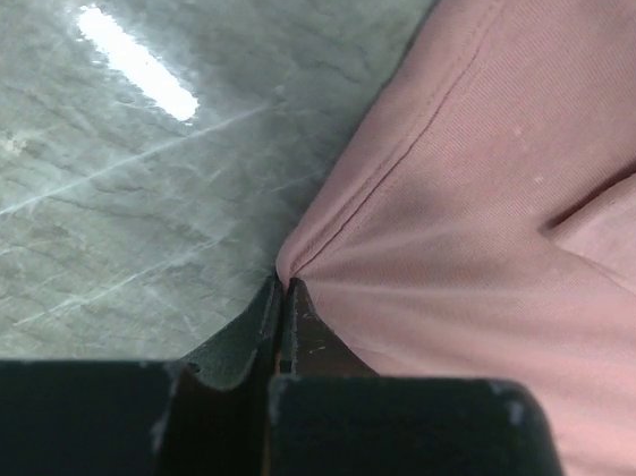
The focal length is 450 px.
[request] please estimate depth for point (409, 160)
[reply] 129 millimetres.
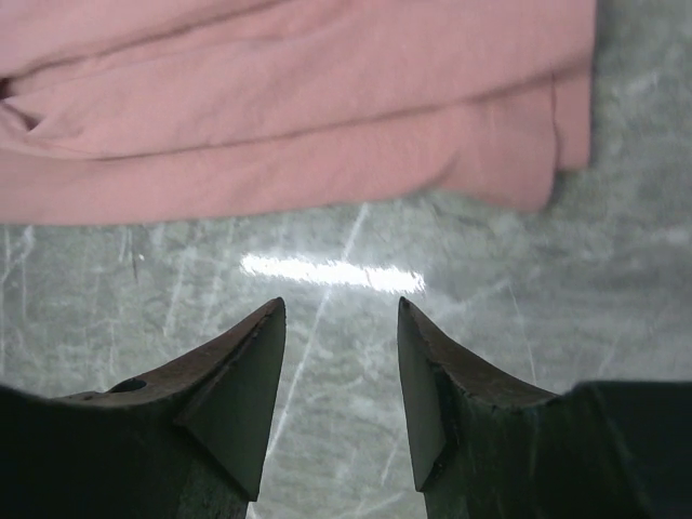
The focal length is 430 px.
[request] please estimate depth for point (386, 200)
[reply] 225 millimetres.
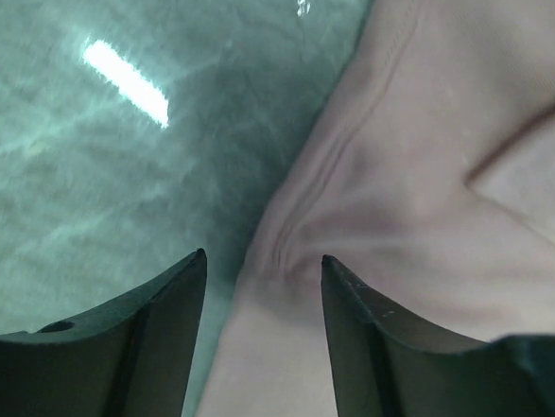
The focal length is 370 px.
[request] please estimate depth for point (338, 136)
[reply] 140 millimetres.
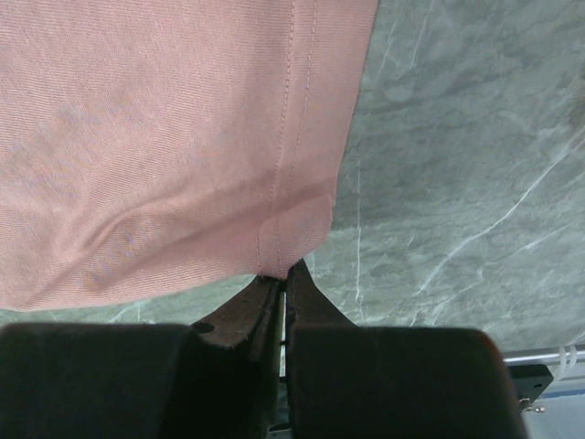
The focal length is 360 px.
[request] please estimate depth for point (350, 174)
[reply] 146 millimetres.
